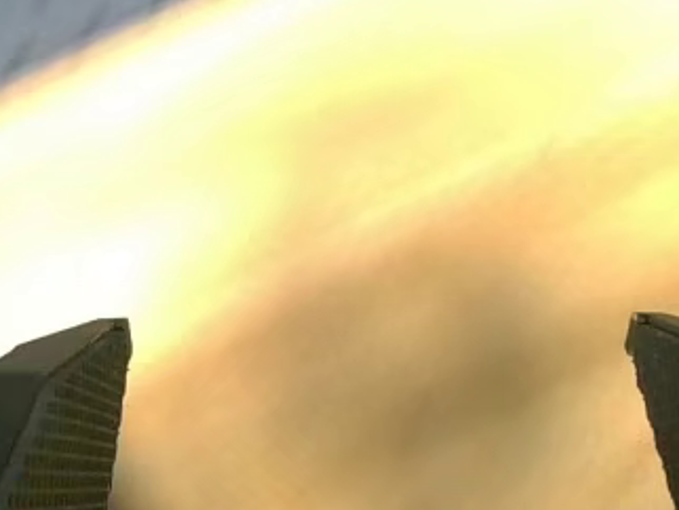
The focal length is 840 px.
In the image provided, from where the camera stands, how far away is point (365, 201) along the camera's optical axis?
21.1cm

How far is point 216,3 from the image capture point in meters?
0.260

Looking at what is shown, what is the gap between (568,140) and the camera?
0.215 m

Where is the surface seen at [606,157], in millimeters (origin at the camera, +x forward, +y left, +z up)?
(212, -67, 25)

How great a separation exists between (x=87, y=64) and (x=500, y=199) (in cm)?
13.5

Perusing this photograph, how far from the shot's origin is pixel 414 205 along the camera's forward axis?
0.685ft

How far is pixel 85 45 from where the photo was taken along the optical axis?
258 millimetres

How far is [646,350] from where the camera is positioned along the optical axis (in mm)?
105

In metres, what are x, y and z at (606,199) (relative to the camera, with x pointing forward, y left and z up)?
(0.206, -0.065, 0.014)

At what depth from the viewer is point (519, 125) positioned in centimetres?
21.9

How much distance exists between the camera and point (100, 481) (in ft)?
0.295

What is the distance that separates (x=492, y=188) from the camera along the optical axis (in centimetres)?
20.9

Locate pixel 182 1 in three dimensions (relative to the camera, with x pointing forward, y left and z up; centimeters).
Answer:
(26.1, 4.9, 8.0)
